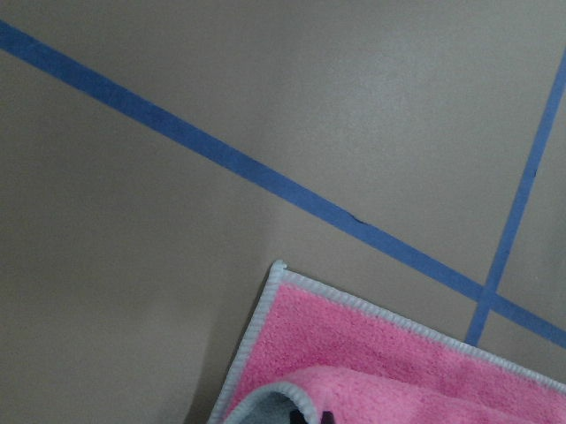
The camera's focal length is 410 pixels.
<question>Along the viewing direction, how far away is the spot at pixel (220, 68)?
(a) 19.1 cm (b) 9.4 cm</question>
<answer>a</answer>
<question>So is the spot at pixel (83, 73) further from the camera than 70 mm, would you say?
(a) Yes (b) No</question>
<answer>a</answer>
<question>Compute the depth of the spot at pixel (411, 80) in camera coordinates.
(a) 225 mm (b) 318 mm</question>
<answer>a</answer>
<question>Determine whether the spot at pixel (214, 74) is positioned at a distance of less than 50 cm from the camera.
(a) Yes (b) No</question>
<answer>a</answer>
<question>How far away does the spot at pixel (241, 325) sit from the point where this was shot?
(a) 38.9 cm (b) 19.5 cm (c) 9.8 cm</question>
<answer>b</answer>
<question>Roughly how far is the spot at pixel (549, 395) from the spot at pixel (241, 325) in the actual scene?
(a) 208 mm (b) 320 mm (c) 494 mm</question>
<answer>a</answer>
